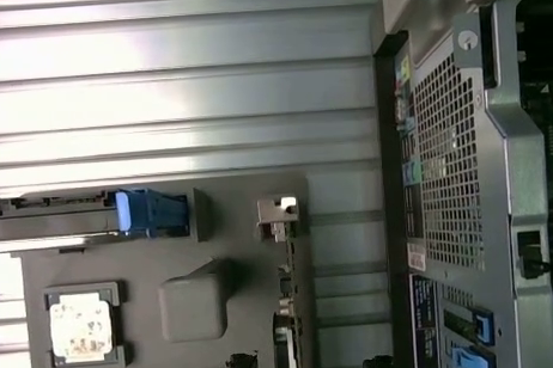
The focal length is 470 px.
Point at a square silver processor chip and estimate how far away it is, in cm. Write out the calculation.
Pixel: (79, 318)
Edge pixels: (78, 294), (84, 362)
Apparent size = √((84 − 78)² + (362 − 294)²) = 68 px
Real size ≈ 5.0 cm
Depth = focal length × real size ÷ apparent size = 470 × 5.0 ÷ 68 = 34.6 cm
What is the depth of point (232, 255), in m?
0.357
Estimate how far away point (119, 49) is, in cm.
35.5
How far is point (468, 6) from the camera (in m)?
0.208
